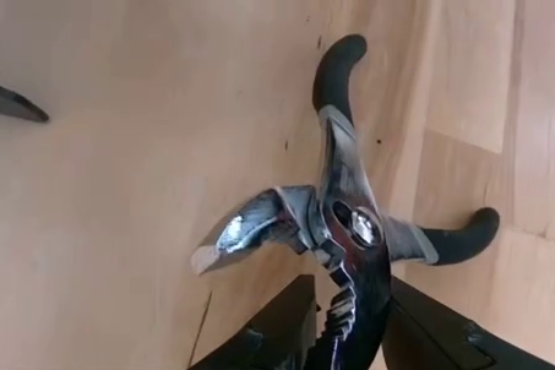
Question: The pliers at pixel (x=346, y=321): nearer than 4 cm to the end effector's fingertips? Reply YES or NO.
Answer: YES

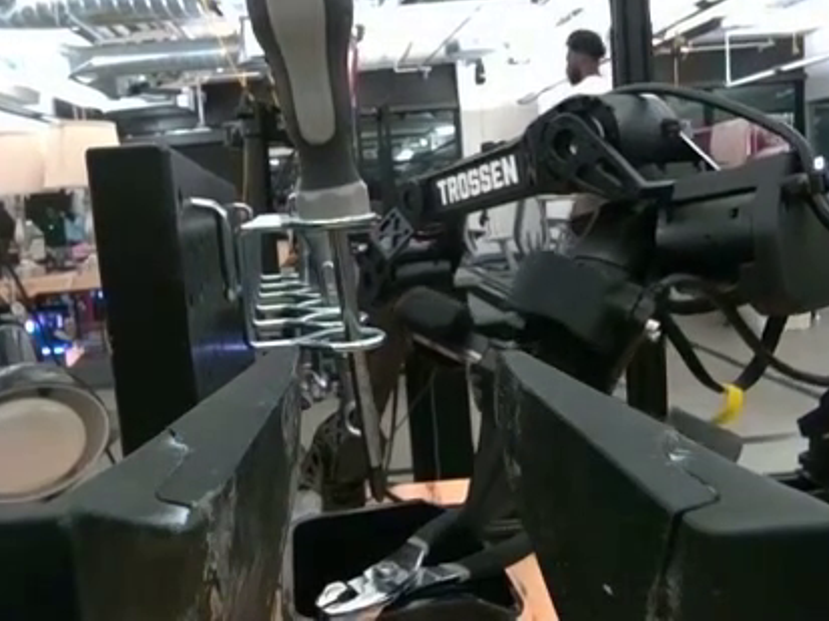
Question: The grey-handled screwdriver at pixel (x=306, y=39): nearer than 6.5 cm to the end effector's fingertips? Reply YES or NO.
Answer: NO

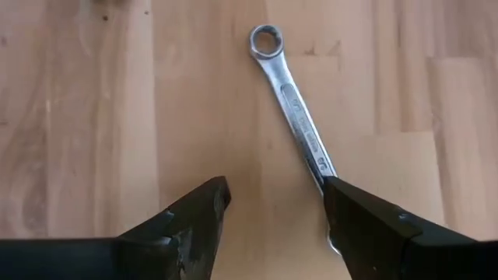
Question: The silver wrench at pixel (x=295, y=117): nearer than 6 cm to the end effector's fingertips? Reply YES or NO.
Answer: YES

